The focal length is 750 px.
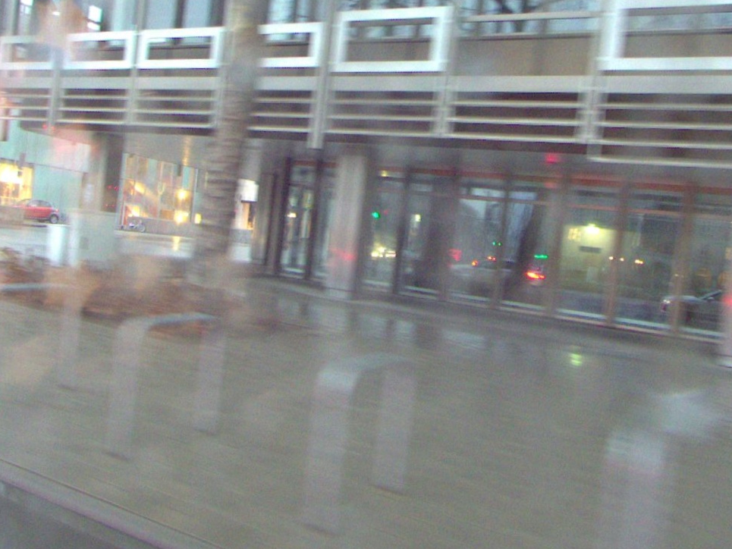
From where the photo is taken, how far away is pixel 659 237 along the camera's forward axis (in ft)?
104

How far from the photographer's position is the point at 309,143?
1584 centimetres

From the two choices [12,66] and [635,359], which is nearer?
[635,359]

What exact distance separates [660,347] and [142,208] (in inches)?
2715

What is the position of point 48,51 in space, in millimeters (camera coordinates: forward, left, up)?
(19543, 8496, 5741)

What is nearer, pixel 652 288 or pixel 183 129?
pixel 183 129

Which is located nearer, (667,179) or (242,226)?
(242,226)

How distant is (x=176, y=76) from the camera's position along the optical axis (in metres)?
17.3

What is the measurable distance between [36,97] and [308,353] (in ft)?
41.1

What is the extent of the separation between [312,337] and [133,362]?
341 centimetres

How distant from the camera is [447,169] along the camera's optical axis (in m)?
17.5

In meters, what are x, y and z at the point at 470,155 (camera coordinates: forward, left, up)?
(14.81, -2.05, 2.26)

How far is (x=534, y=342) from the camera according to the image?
12841 millimetres

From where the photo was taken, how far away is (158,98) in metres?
16.2

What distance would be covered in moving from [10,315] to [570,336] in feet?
31.4

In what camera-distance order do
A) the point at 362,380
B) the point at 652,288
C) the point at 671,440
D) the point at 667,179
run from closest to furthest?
the point at 671,440, the point at 362,380, the point at 667,179, the point at 652,288

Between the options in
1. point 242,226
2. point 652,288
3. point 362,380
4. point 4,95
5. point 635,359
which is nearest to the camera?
point 362,380

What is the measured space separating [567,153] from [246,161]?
233 inches

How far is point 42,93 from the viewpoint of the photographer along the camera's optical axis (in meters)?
19.4

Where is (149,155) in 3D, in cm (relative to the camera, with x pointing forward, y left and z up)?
(2313, 679, 362)

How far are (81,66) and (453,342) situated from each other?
11329 mm

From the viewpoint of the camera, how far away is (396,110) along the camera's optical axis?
14.6 meters

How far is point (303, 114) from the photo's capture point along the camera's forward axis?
14.5 meters
